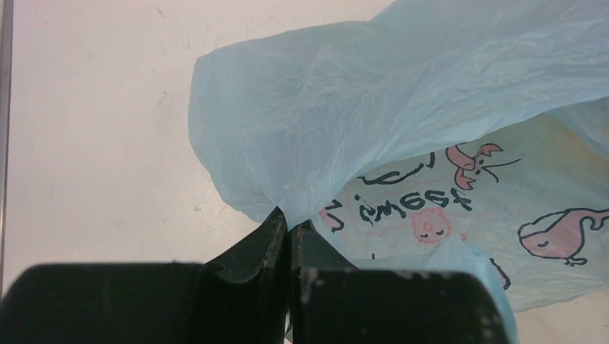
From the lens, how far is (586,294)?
1.160 ft

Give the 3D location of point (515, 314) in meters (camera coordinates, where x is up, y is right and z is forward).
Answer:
(-0.158, 0.243, 0.350)

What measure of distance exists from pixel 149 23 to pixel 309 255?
1.467 ft

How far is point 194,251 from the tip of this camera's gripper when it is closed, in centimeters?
25.4

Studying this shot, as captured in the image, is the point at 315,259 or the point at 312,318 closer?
the point at 312,318

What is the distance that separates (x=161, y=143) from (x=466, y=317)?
0.405 m

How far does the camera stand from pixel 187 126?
0.386 metres

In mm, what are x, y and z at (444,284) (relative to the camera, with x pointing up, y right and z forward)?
(-11, 14, 32)

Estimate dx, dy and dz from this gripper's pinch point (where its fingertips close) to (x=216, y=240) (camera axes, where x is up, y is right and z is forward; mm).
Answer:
(-59, -96, 214)

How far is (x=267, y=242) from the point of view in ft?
0.311

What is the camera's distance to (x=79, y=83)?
0.396 metres

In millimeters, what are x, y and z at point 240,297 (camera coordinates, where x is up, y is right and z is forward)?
(-17, -9, 44)

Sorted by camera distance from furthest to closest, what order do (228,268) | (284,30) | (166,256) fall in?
1. (284,30)
2. (166,256)
3. (228,268)

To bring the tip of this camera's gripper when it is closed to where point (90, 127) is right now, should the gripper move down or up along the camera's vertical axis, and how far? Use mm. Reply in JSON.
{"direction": "up", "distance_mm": 78}

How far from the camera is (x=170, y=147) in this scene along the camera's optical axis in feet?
1.253

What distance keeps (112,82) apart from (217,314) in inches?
17.52

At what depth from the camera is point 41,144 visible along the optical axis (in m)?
0.382

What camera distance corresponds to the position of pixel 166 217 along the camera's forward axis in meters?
0.368

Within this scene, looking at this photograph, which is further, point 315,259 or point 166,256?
point 166,256

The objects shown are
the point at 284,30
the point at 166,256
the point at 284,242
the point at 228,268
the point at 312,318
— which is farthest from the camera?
the point at 284,30

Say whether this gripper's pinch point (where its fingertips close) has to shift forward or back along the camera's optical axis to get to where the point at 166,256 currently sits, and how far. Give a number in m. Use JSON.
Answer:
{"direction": "forward", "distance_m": 0.211}

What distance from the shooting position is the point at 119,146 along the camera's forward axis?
1.252 feet

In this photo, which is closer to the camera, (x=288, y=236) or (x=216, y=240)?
(x=288, y=236)

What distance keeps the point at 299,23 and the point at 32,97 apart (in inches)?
14.03

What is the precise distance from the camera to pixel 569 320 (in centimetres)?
35.2

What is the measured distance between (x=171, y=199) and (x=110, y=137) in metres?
0.113

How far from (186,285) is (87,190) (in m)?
0.421
